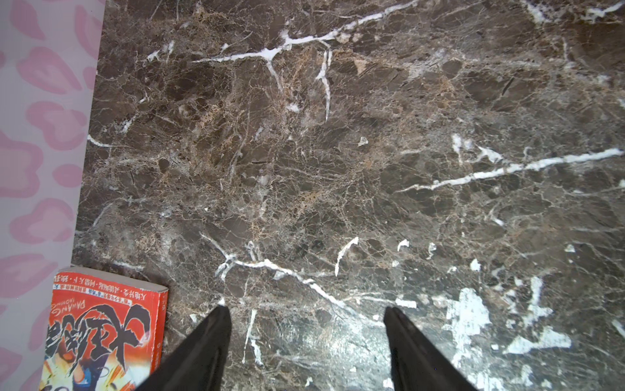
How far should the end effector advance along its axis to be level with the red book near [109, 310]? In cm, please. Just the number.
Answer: 10.8
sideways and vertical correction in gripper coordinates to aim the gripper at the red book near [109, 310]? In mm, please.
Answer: left by 227, then down by 138
